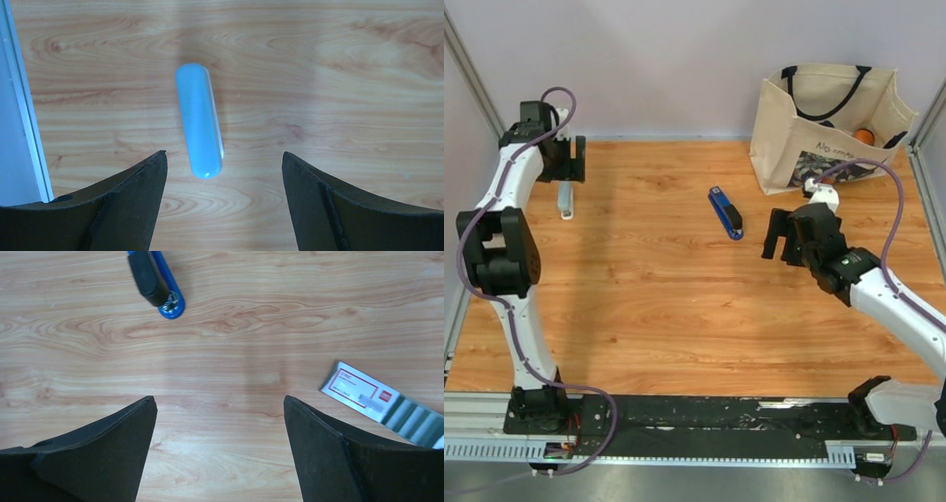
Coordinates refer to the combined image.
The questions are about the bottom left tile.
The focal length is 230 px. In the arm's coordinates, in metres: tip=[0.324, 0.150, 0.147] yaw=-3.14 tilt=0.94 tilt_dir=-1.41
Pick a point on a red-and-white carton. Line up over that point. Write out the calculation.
Red-and-white carton: at (360, 391)
Spot straight below the gripper: (238, 394)
Offset right in the picture ≈ 0.133 m
Offset up in the picture ≈ 0.005 m
Picture right, in the arm's axes = (cos(yaw), sin(yaw)) = (cos(-3.14), sin(-3.14)) = (-1.000, -0.002)
Picture up, in the arm's axes = (-sin(yaw), cos(yaw)) = (0.002, -1.000)
Move = offset right · picture right + offset up · picture up = 0.133 · (-1.000, -0.002) + 0.005 · (0.002, -1.000) = (-0.133, -0.005) m
New position = tip + move = (0.324, 0.150) + (-0.133, -0.005) = (0.191, 0.145) m
Length of the move = √((-0.133)² + (-0.005)²) = 0.133 m
Lined up before the move (within 0.02 m)? 0.133 ≥ 0.02, so no
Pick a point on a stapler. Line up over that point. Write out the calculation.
Stapler: at (157, 287)
Spot straight below the gripper: (238, 394)
Offset right in the picture ≈ -0.078 m
Offset up in the picture ≈ 0.116 m
Picture right, in the arm's axes = (cos(yaw), sin(yaw)) = (cos(-3.14), sin(-3.14)) = (-1.000, -0.002)
Picture up, in the arm's axes = (-sin(yaw), cos(yaw)) = (0.002, -1.000)
Move = offset right · picture right + offset up · picture up = -0.078 · (-1.000, -0.002) + 0.116 · (0.002, -1.000) = (0.078, -0.116) m
New position = tip + move = (0.324, 0.150) + (0.078, -0.116) = (0.402, 0.034) m
Length of the move = √(0.078² + (-0.116)²) = 0.140 m
Lined up before the move (within 0.02 m)? 0.140 ≥ 0.02, so no
